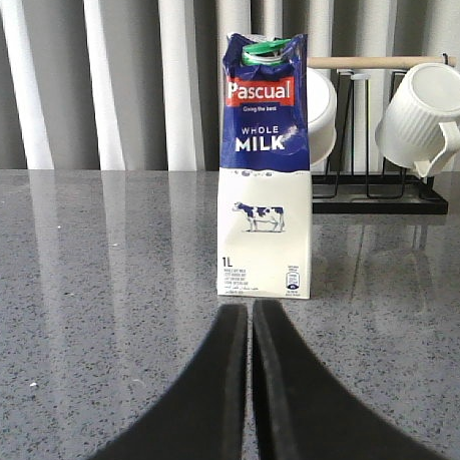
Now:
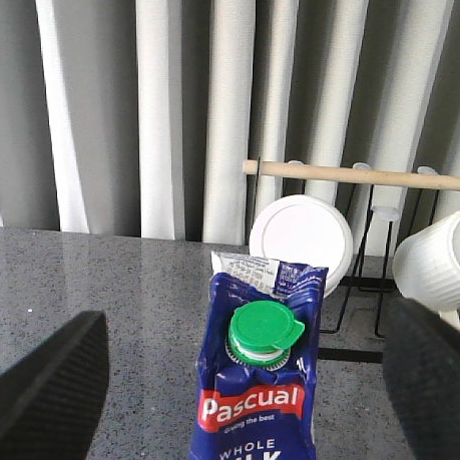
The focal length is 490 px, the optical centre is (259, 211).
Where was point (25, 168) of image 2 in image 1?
[71, 118]
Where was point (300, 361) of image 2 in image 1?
[290, 59]
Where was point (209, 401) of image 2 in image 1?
[232, 84]
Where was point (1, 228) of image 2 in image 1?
[52, 170]
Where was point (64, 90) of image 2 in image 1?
[104, 41]
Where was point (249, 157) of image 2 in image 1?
hidden
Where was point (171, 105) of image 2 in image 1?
[189, 48]
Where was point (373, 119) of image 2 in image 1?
[352, 48]
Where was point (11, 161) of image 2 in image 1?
[61, 110]
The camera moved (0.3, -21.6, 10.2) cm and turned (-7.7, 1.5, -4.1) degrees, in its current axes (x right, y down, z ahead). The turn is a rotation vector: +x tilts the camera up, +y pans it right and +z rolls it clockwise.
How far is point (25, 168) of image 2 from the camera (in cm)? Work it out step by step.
In image 1: (71, 118)
Lens distortion: small
With the camera's turn undone = (71, 118) rotated by (7.7, -1.5, 4.1) degrees = (59, 32)
Disparity in y = 32 - 168 = -136 px
Pixels from centre = 32 - 211 = -179 px
Depth = (focal length * move down - pixels from centre * move ahead) / disparity = (490 * (-21.6) - (-179) * 10.2) / (-136) = (-10584 - (-1825.8)) / (-136) = -8758.2 / (-136) = 64.4 cm
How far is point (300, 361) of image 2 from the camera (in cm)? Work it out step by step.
In image 1: (290, 59)
Lens distortion: small
With the camera's turn undone = (290, 59) rotated by (7.7, -1.5, 4.1) degrees = (292, -14)
Disparity in y = -14 - 361 = -375 px
Pixels from centre = -14 - 211 = -225 px
Depth = (focal length * move down - pixels from centre * move ahead) / disparity = (490 * (-21.6) - (-225) * 10.2) / (-375) = (-10584 - (-2295)) / (-375) = -8289 / (-375) = 22.1 cm
